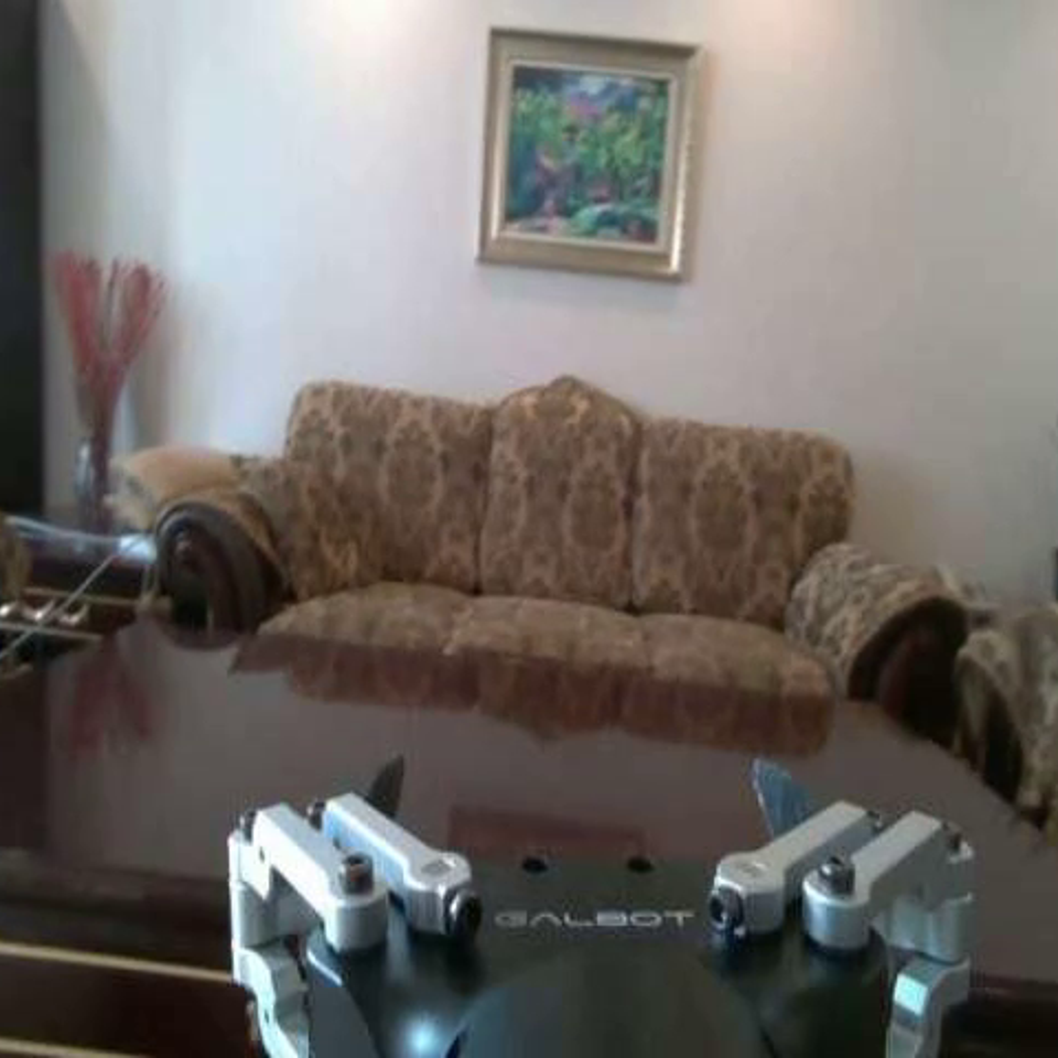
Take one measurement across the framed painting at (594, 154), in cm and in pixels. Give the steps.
Actual size ≈ 76.2 cm
Edge pixels: (485, 147), (687, 161)
Size in pixels = √((687 - 485)² + (161 - 147)²) = 202 px
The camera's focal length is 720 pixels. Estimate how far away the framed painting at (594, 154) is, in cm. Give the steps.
Distance from the camera = focal length × actual size / size in pixels = 720 × 76.2 / 202 = 271.6 cm
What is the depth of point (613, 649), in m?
1.933
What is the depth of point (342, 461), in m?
2.535
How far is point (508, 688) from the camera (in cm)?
144.1
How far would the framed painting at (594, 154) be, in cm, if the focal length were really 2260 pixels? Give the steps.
Distance from the camera = focal length × actual size / size in pixels = 2260 × 76.2 / 202 = 852.5 cm
